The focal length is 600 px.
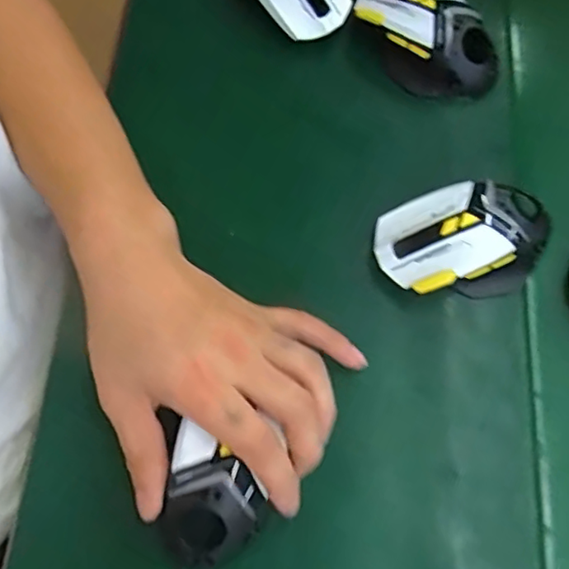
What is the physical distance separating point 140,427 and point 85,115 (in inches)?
7.52

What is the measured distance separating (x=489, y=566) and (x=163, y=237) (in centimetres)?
26.6

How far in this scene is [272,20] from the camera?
44.3cm

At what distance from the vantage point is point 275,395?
0.333 meters

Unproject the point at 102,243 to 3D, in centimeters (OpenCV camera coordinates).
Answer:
(-10.3, -2.4, 34.9)

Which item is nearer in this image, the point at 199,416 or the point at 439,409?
the point at 199,416

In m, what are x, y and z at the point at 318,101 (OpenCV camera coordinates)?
(0.026, -0.138, 0.440)

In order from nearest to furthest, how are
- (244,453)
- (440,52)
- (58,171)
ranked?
(244,453) → (58,171) → (440,52)

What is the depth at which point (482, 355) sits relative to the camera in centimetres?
37.6

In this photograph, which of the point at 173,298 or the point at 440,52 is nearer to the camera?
the point at 173,298

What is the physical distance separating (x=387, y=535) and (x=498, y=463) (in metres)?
0.077

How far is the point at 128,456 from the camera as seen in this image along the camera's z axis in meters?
0.348

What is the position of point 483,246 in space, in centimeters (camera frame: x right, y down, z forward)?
(12.2, -2.3, 35.9)

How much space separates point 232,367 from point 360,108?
0.222 m

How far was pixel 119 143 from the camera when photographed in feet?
1.260

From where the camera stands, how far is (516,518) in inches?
13.89

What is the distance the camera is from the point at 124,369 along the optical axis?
34.2 centimetres

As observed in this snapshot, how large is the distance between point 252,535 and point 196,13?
37.2cm

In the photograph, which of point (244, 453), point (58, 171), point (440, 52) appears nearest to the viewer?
point (244, 453)

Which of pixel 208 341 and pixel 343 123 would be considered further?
pixel 343 123

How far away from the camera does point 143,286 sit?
34.3 cm

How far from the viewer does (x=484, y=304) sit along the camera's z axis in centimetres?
38.5

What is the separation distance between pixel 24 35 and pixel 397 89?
0.254 m
